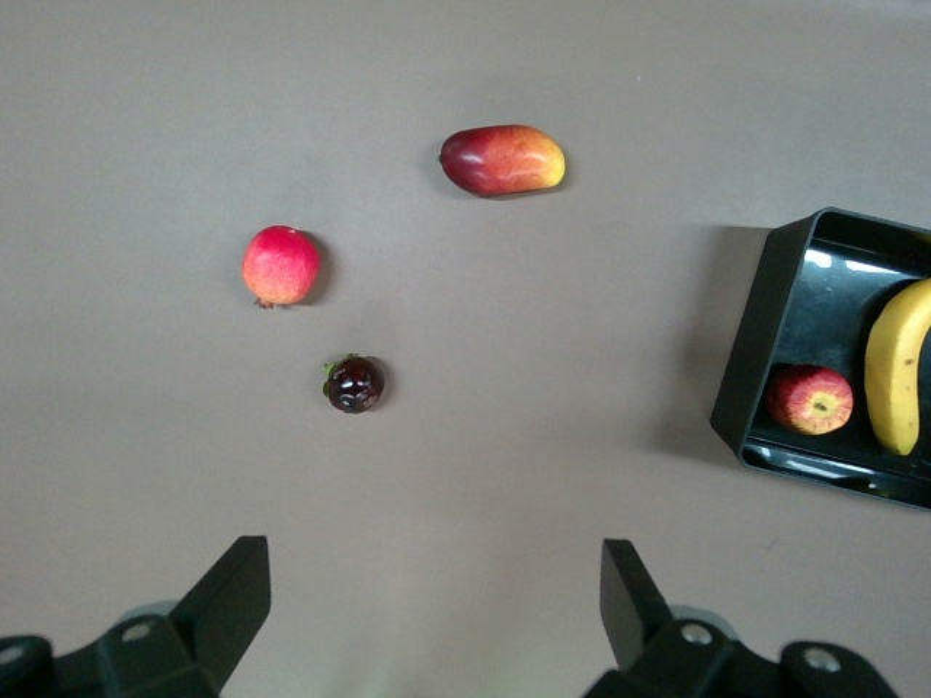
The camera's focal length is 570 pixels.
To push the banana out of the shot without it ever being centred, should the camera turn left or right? left
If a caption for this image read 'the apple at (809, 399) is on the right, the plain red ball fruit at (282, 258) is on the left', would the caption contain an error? no
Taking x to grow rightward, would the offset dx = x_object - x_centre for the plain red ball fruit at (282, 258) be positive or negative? negative
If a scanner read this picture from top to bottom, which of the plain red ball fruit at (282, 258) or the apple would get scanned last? the apple
